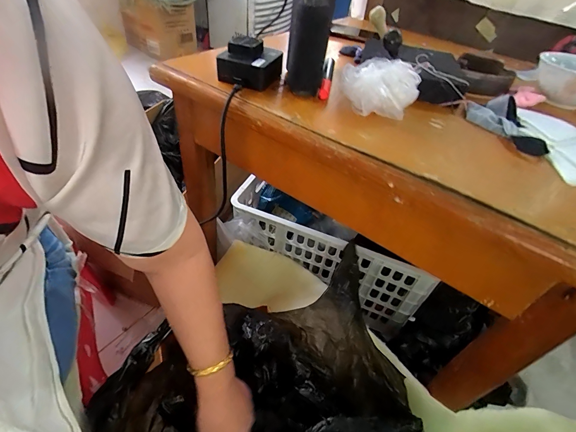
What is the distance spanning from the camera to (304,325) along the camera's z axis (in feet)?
1.799

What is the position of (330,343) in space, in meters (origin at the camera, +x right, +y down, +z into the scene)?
(0.075, 0.226, 0.552)

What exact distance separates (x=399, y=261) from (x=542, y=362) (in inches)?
20.27

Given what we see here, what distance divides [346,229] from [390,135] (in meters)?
0.370

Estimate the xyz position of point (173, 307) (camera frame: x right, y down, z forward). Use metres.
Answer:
(-0.136, 0.109, 0.369)

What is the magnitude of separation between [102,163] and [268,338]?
361 mm

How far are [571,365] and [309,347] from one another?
0.692 m

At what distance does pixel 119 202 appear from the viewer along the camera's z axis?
247mm

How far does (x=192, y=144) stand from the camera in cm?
54.1

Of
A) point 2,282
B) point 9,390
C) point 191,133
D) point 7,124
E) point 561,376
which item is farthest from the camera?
point 561,376

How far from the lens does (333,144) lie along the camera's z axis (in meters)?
0.349

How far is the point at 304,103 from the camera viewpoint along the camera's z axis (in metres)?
0.407

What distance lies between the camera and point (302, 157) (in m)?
0.381

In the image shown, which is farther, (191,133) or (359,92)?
(191,133)

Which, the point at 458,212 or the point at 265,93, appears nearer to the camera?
the point at 458,212

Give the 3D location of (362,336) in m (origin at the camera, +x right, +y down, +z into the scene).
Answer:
(0.133, 0.215, 0.554)

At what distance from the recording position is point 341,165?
1.144 feet

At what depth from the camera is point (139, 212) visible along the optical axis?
26.7cm

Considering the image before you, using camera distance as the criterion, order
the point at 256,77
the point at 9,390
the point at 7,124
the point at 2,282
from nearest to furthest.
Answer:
the point at 7,124
the point at 9,390
the point at 2,282
the point at 256,77

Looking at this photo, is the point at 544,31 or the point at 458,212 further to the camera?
the point at 544,31

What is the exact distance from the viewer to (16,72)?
0.149 m

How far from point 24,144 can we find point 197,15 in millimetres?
2451

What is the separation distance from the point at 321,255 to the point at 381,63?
16.80 inches
